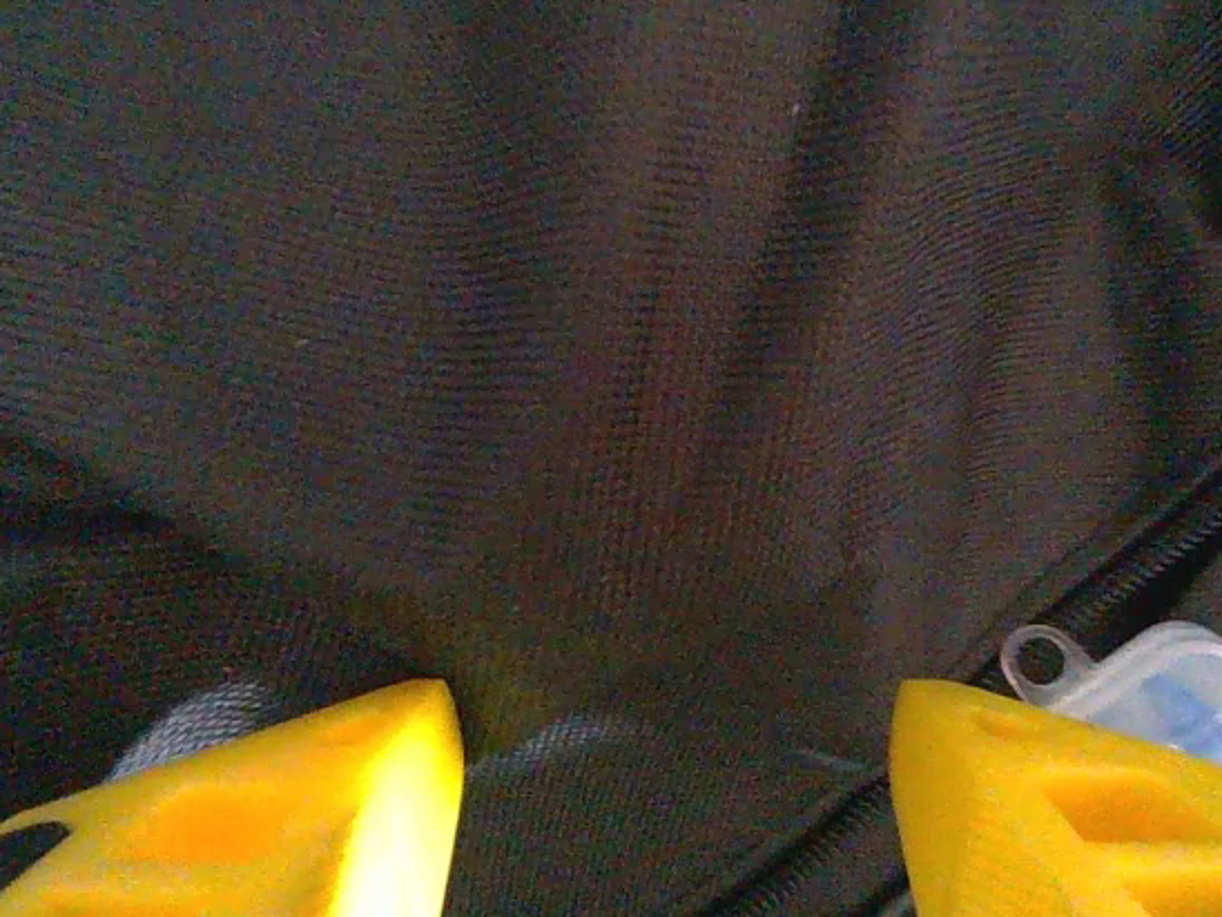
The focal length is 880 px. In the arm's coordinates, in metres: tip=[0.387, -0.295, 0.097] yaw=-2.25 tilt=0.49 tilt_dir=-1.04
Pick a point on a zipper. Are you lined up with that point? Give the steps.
Zipper: pixel (1196, 523)
Where the gripper would land: (667, 701)
Gap right in the image: about 0.068 m
Gap up in the image: about 0.018 m
Image right, in the arm's axes = (cos(yaw), sin(yaw)) = (cos(-2.25), sin(-2.25)) = (-0.628, -0.778)
Image up, in the arm's axes = (-sin(yaw), cos(yaw)) = (0.778, -0.628)
Move = gap right * image right + gap up * image up = 0.068 * (-0.628, -0.778) + 0.018 * (0.778, -0.628) = (-0.029, -0.064) m
New position = tip + move = (0.387, -0.295) + (-0.029, -0.064) = (0.358, -0.359) m
Length of the move = sqrt((-0.029)^2 + (-0.064)^2) = 0.070 m
Lined up (within 0.02 m)? 0.070 >= 0.02, so no
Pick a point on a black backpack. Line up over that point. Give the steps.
Black backpack: pixel (618, 268)
Where the gripper would land: (667, 701)
Gap right in the image: about -0.006 m
Gap up in the image: about 0.048 m
Image right, in the arm's axes = (cos(yaw), sin(yaw)) = (cos(-2.25), sin(-2.25)) = (-0.628, -0.778)
Image up, in the arm's axes = (-sin(yaw), cos(yaw)) = (0.778, -0.628)
Move = gap right * image right + gap up * image up = -0.006 * (-0.628, -0.778) + 0.048 * (0.778, -0.628) = (0.041, -0.025) m
New position = tip + move = (0.387, -0.295) + (0.041, -0.025) = (0.428, -0.320) m
Length of the move = sqrt(0.041^2 + (-0.025)^2) = 0.048 m
Lined up already (within 0.02 m)? 0.048 >= 0.02, so no
